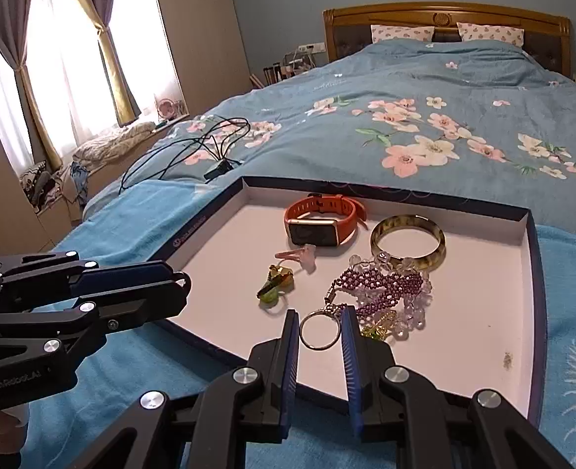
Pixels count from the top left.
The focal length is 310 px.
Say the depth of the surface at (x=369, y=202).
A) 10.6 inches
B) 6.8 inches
A
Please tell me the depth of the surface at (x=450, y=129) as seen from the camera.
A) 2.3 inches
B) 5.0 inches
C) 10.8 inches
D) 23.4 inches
D
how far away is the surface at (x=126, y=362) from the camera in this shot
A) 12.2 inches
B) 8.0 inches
B
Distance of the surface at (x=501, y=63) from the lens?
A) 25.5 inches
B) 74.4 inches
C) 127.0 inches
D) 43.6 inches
D
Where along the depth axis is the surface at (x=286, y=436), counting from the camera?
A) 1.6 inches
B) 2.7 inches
B
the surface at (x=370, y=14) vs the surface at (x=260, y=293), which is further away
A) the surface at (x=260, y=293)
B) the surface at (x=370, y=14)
B
